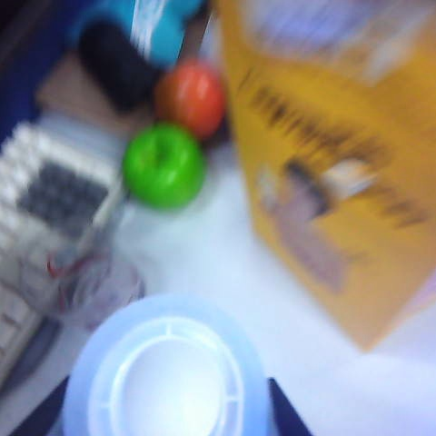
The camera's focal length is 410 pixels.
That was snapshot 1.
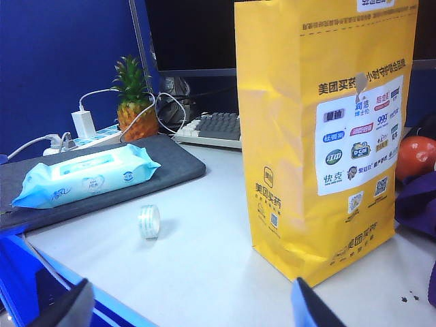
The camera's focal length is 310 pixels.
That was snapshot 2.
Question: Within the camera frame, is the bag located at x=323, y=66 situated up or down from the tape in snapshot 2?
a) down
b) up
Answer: b) up

